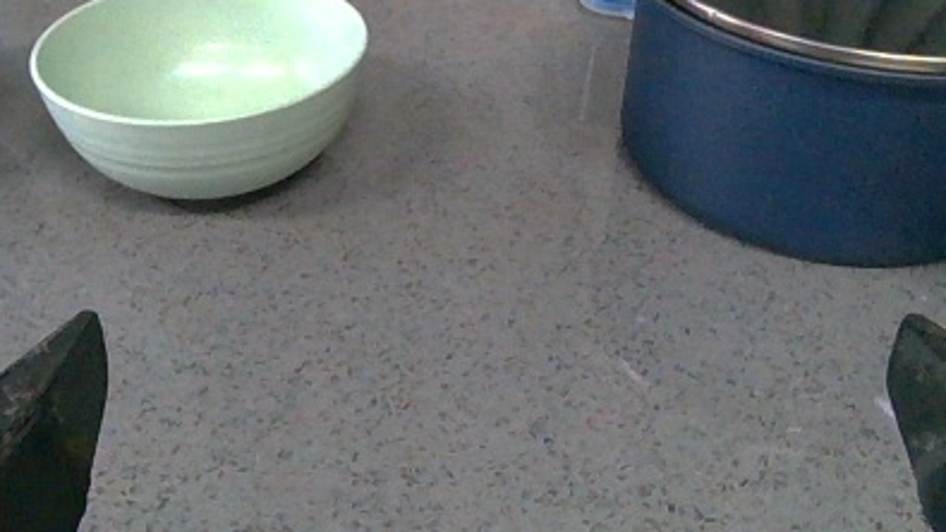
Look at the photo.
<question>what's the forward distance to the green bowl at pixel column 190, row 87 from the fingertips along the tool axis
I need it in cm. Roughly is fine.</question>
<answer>32 cm</answer>
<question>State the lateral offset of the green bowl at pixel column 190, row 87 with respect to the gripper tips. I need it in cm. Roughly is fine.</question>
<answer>Left 11 cm</answer>
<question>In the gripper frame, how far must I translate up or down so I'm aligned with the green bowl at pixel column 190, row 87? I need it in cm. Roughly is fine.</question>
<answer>Down 14 cm</answer>
